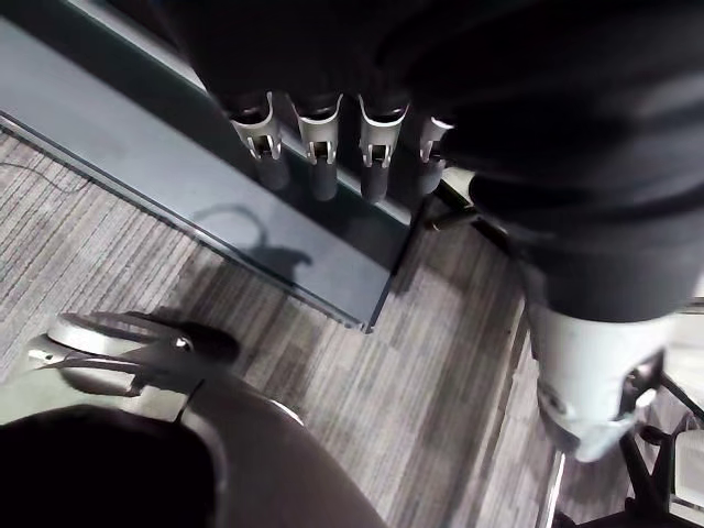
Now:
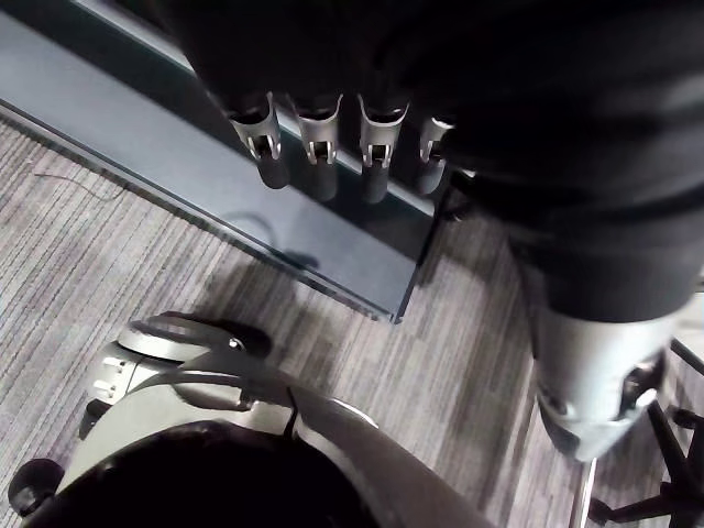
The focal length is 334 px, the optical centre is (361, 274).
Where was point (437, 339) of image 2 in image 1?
[411, 348]
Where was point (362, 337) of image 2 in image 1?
[335, 344]
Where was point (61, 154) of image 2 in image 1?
[22, 142]
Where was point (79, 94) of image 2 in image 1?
[42, 82]
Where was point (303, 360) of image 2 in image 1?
[271, 366]
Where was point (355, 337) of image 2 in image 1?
[328, 344]
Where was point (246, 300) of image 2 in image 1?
[215, 303]
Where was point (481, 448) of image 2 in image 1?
[449, 459]
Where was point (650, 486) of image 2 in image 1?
[615, 502]
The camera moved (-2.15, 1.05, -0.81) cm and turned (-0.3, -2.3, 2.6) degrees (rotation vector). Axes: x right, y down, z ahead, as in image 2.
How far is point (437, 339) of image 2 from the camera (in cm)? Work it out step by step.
In image 1: (411, 348)
Lens distortion: small
Without the rotation = (411, 348) rotated by (0.3, 2.3, -2.6) degrees = (428, 344)
Disparity in x = 428 − 437 = -9 px, too small to triangulate
Estimated depth ≈ 76.5 cm
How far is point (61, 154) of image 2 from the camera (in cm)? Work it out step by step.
In image 1: (22, 142)
Lens distortion: small
Without the rotation = (22, 142) rotated by (0.3, 2.3, -2.6) degrees = (42, 160)
Disparity in x = 42 − 61 = -19 px
Pixels from centre = 42 − 361 = -319 px
Depth = (focal length × move right − pixels from centre × move ahead) / disparity = (334 × (-2.15) − (-319) × (-0.81)) / (-19) = (-718.1 − 258.39) / (-19) = -976.49 / (-19) = 51.4 cm
